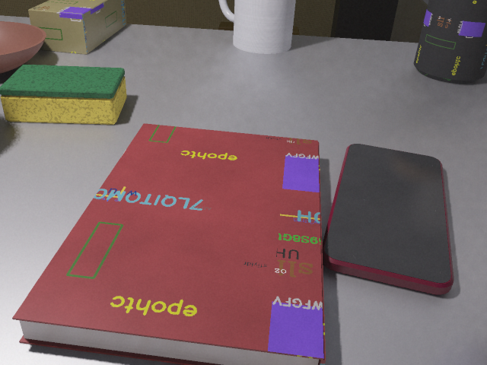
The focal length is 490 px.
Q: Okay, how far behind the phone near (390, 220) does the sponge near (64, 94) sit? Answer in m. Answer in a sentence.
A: Subtracting the depth of the phone near (390, 220) from that of the sponge near (64, 94) gives 0.093 m.
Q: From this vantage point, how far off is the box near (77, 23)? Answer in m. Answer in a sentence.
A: The z-distance from the camera to the box near (77, 23) is 0.545 m.
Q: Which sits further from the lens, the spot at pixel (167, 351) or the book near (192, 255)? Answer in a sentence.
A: Checking the book near (192, 255) against the spot at pixel (167, 351), the farther from the camera turns out to be the book near (192, 255).
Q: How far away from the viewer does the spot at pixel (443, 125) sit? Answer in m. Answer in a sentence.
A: The spot at pixel (443, 125) lies at roughly 0.449 m from the camera.
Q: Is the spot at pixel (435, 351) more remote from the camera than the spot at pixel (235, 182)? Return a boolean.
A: false
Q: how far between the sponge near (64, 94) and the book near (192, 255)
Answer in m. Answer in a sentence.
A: The straight-line distance between the sponge near (64, 94) and the book near (192, 255) is 0.217 m.
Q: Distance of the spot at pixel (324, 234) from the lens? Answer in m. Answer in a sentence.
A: The spot at pixel (324, 234) appears at a camera distance of 0.303 m.
